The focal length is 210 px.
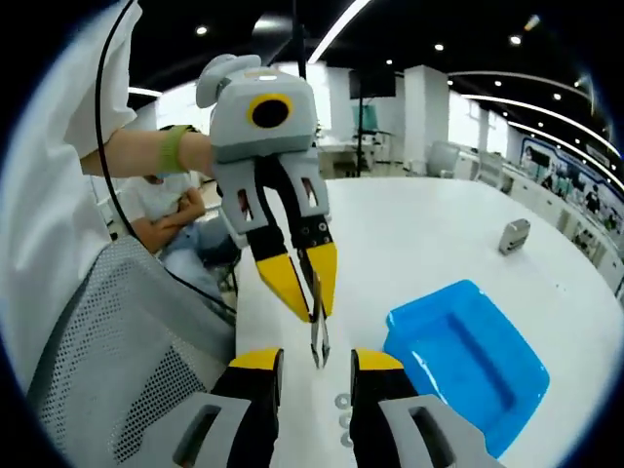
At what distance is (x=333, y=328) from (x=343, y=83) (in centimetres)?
453.2

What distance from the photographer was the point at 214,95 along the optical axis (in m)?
0.10

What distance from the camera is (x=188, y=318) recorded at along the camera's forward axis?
16.7 cm

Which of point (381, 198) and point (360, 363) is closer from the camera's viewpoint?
point (360, 363)

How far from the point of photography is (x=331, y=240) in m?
0.14

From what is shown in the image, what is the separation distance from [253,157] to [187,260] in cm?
67.4

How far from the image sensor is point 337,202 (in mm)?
510

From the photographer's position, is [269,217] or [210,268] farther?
[210,268]

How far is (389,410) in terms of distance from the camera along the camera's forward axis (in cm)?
4.8

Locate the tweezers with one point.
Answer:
[319,336]

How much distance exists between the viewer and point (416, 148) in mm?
3353

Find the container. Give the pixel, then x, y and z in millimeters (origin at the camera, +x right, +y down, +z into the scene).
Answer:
(469, 361), at (164, 118, 148)

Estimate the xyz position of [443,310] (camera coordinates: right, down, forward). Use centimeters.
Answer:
(14.3, 6.8, 19.1)

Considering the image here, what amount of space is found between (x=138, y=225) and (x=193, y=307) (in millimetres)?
783

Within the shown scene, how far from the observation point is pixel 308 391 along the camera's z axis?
15.3 centimetres

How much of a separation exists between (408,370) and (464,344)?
0.304 ft

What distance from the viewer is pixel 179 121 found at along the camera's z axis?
2.79 metres

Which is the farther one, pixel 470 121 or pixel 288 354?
pixel 470 121

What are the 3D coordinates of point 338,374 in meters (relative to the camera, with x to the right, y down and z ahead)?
(0.022, 0.116, 0.166)
